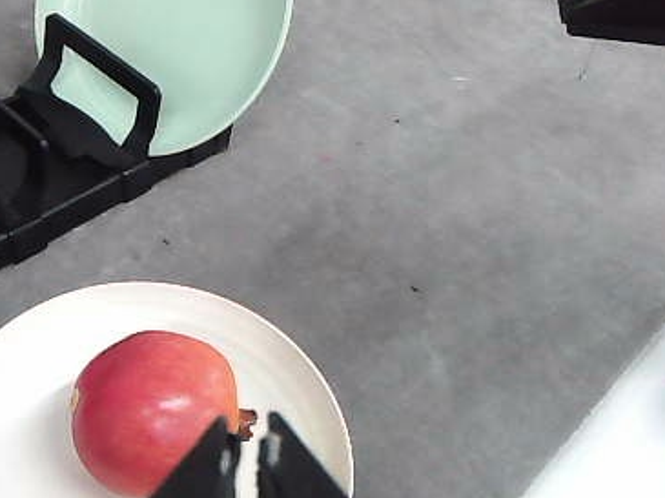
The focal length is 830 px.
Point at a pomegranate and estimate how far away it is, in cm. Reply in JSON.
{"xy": [144, 398], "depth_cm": 37.0}
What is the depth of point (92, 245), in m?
0.525
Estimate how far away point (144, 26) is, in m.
0.589
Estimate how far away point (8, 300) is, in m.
0.482
